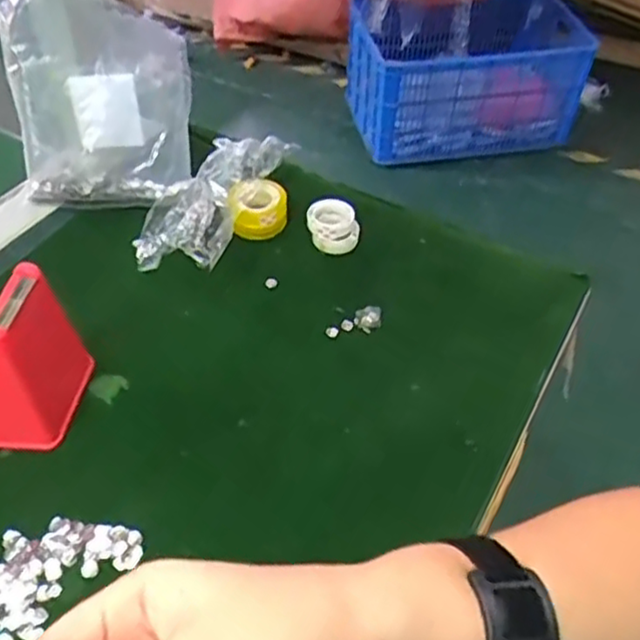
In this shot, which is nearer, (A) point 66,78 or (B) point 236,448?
(B) point 236,448

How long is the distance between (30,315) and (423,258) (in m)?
0.287

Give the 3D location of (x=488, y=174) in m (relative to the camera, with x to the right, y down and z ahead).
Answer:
(0.445, -0.383, 1.811)

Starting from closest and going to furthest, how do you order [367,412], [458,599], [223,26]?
[458,599] < [367,412] < [223,26]

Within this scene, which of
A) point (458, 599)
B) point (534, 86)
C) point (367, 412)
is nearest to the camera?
point (458, 599)

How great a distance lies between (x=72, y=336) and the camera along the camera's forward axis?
1.378 ft

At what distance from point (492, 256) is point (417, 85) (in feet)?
3.964

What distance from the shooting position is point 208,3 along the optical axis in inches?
79.83

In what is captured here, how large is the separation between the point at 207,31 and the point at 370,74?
0.596 meters

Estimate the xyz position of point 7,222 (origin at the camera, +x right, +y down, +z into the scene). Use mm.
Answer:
(-243, -76, 534)

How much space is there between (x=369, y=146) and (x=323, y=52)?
0.460 meters

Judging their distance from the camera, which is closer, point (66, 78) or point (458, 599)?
point (458, 599)

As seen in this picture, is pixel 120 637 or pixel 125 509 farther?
pixel 125 509

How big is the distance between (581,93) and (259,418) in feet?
5.305

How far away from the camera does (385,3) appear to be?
151.4 cm

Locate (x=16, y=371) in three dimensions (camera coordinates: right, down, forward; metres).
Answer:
(-0.160, 0.027, 0.361)

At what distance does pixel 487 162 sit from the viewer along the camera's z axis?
181.6 cm

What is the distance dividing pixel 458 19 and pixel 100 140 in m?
1.344

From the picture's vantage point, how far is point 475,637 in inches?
10.29

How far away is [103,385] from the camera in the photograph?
43.9 cm

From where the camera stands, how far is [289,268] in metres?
0.507

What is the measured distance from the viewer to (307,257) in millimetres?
522

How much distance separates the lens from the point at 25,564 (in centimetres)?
36.1
